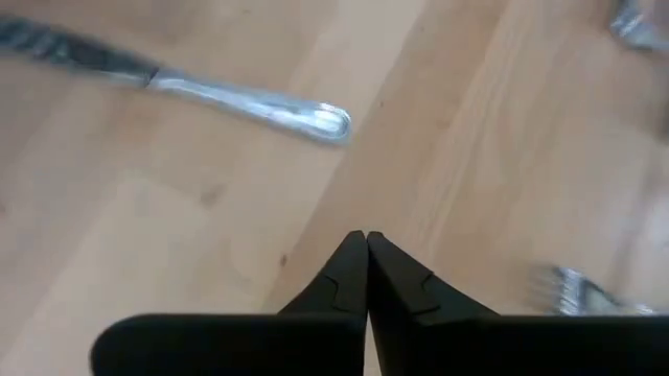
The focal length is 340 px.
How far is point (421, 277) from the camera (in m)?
0.074
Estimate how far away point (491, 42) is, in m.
0.213
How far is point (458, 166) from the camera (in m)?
0.198
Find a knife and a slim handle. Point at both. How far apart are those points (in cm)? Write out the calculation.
Knife: pixel (54, 46), depth ≈ 16.9 cm
Slim handle: pixel (317, 119), depth ≈ 18.7 cm
Offset in the image plane ≈ 13.6 cm
Depth offset = 18.7 − 16.9 = 1.8 cm
Distance = √(offset in the image plane² + depth offset²) = √(13.6² + 1.8²) = 13.7 cm
